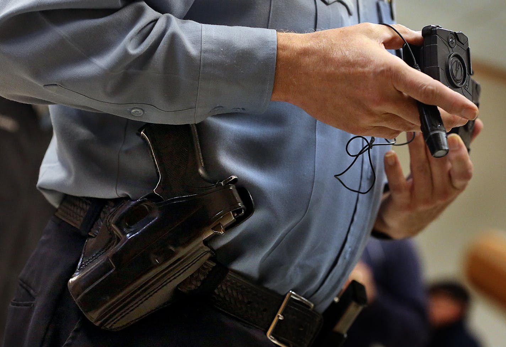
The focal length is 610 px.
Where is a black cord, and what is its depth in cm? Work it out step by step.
Pixel: (373, 140)
Edge pixels: (354, 191), (407, 41)
Apparent span = √((407 - 354)² + (191 - 41)²) = 159 px
True span ≈ 14.8 cm
Depth = focal length · true span / apparent span = 610 · 14.8 / 159 = 56.8 cm
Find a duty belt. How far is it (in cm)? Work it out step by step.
Pixel: (173, 247)
Edge pixels: (66, 197), (319, 326)
Apparent span = √((319 - 66)² + (326 - 197)²) = 284 px
True span ≈ 25.8 cm
Depth = focal length · true span / apparent span = 610 · 25.8 / 284 = 55.4 cm
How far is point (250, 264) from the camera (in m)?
0.598
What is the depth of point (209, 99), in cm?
52.0
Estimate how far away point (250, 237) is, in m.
0.590
